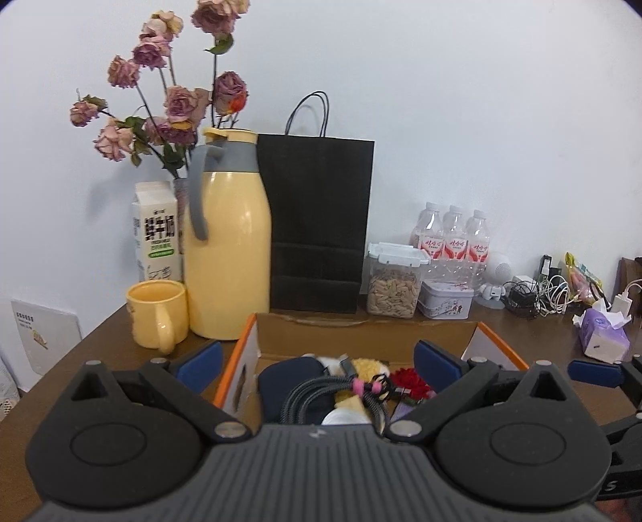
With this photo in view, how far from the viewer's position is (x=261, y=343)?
0.395 metres

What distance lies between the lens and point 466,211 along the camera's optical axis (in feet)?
2.125

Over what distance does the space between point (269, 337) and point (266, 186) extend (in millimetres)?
282

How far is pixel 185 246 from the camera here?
412 millimetres

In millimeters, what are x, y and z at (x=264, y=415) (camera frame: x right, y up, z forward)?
(-51, -135, 248)

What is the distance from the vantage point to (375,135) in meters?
0.599

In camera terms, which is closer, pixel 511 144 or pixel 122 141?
pixel 122 141

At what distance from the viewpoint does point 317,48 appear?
53.7 centimetres

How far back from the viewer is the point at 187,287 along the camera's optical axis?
0.428 m

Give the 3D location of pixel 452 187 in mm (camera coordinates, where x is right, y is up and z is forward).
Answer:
(311, 189, 632)

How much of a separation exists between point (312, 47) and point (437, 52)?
298 millimetres

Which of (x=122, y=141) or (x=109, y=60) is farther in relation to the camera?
(x=109, y=60)

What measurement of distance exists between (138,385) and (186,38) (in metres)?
0.777

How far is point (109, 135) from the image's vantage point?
35.6cm

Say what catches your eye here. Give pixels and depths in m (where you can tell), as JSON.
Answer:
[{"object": "tissue pack", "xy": [604, 337]}, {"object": "yellow thermos", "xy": [226, 237], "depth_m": 0.396}, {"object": "seed jar", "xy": [393, 285], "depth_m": 0.551}, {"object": "open cardboard box", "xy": [361, 335], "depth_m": 0.393}, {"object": "tin", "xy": [445, 303], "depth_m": 0.562}, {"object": "yellow mug", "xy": [158, 317], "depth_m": 0.348}]

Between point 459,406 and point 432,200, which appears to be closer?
point 459,406

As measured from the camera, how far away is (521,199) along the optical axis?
25.17 inches

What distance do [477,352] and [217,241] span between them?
40.0 centimetres
